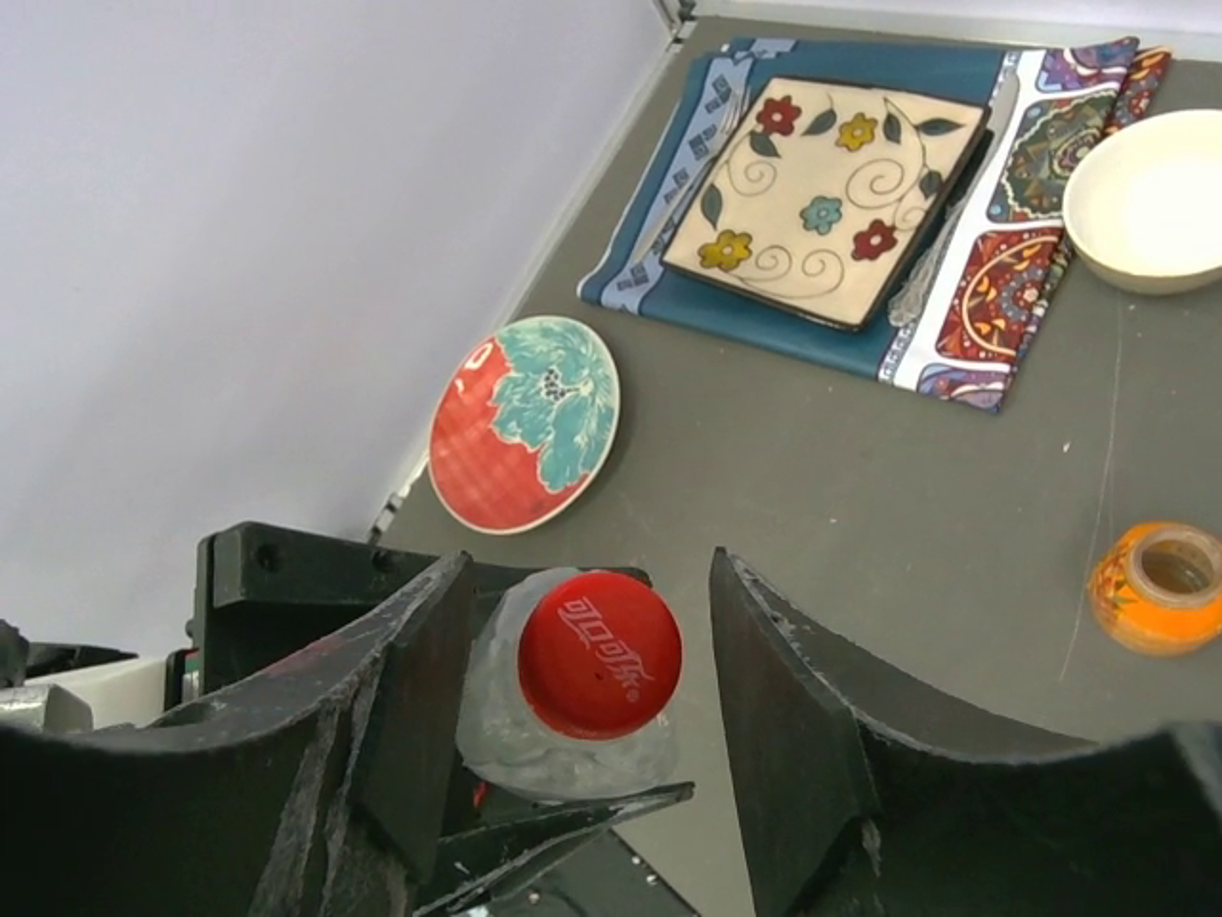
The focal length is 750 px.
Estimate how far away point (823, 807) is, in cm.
7.0
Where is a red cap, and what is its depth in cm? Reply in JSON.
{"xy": [600, 654], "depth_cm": 13.8}
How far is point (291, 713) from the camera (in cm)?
7.2
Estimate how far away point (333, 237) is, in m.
0.690
